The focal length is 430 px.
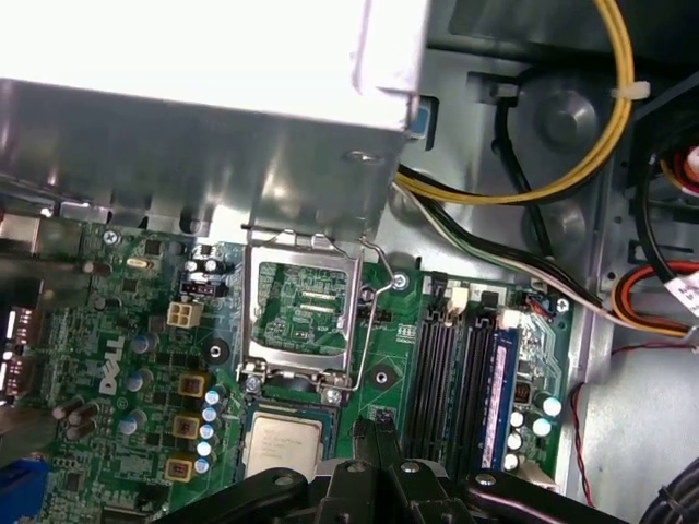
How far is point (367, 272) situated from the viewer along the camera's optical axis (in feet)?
0.635

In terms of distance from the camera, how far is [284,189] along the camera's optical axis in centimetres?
10.4

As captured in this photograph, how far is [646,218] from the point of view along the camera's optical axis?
0.446 ft

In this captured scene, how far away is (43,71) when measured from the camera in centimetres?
5.5

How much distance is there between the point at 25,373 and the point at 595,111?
0.291 m

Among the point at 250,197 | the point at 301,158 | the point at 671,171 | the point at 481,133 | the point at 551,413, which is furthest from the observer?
the point at 481,133

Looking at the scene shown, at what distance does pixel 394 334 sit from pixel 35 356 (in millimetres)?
162

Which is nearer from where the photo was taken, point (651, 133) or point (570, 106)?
point (651, 133)

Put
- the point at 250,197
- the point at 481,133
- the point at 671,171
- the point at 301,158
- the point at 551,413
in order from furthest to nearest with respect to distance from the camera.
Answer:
the point at 481,133, the point at 551,413, the point at 671,171, the point at 250,197, the point at 301,158

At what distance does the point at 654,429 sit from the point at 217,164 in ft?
0.745

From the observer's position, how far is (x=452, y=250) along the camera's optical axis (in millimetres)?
202

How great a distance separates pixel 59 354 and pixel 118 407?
37mm

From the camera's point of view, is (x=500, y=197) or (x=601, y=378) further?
(x=601, y=378)

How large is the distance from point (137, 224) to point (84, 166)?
0.321 ft

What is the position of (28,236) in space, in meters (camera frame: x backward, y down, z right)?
(-0.169, -0.012, -0.127)

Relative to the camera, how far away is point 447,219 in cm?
18.3

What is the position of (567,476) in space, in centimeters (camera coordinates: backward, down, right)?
(-19.4, 9.5, 9.9)

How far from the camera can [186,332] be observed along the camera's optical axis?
0.195 meters

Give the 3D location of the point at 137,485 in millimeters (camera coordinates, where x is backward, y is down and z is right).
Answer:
(-192, 98, -96)

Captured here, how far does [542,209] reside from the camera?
205 mm

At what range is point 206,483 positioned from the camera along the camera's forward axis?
192 millimetres

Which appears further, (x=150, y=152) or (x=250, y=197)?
(x=250, y=197)

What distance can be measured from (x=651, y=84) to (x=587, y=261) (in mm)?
86
